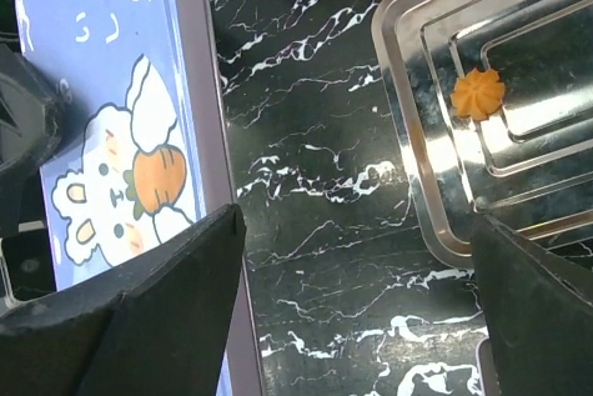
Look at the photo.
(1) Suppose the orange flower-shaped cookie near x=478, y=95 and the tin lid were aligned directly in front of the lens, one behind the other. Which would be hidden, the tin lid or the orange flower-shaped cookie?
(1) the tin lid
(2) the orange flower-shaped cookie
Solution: 2
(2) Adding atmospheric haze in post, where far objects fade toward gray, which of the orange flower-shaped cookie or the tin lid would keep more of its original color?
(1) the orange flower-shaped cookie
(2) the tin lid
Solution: 2
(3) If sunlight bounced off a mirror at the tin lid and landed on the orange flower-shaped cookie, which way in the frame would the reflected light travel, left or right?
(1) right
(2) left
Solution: 1
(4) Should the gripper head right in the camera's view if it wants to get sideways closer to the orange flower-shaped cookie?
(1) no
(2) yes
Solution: 2
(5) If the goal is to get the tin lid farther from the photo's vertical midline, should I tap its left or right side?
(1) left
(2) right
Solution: 2
